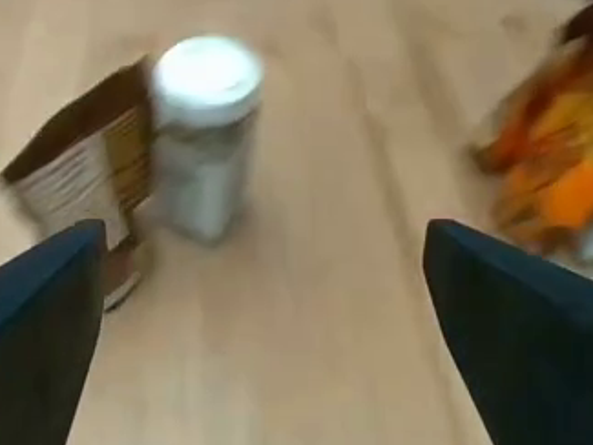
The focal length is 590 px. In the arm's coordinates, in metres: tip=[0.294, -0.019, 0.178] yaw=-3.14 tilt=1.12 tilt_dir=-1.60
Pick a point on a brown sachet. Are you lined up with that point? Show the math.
Brown sachet: at (79, 175)
Going straight down, the gripper lands: below the image
Error right in the image ≈ -0.058 m
Error up in the image ≈ 0.093 m
Image right, in the arm's axes = (cos(yaw), sin(yaw)) = (cos(-3.14), sin(-3.14)) = (-1.000, -0.002)
Image up, in the arm's axes = (-sin(yaw), cos(yaw)) = (0.002, -1.000)
Move = error right * image right + error up * image up = -0.058 * (-1.000, -0.002) + 0.093 * (0.002, -1.000) = (0.058, -0.093) m
New position = tip + move = (0.294, -0.019) + (0.058, -0.093) = (0.352, -0.112) m
Distance to move = sqrt(0.058^2 + (-0.093)^2) = 0.110 m
Lined up (within 0.02 m)? 0.110 >= 0.02, so no
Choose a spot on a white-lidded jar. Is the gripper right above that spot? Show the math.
White-lidded jar: at (208, 72)
Going straight down, the gripper lands: below the image
Error right in the image ≈ -0.008 m
Error up in the image ≈ 0.140 m
Image right, in the arm's axes = (cos(yaw), sin(yaw)) = (cos(-3.14), sin(-3.14)) = (-1.000, -0.002)
Image up, in the arm's axes = (-sin(yaw), cos(yaw)) = (0.002, -1.000)
Move = error right * image right + error up * image up = -0.008 * (-1.000, -0.002) + 0.140 * (0.002, -1.000) = (0.008, -0.140) m
New position = tip + move = (0.294, -0.019) + (0.008, -0.140) = (0.302, -0.159) m
Distance to move = sqrt(0.008^2 + (-0.140)^2) = 0.140 m
Lined up (within 0.02 m)? 0.140 >= 0.02, so no
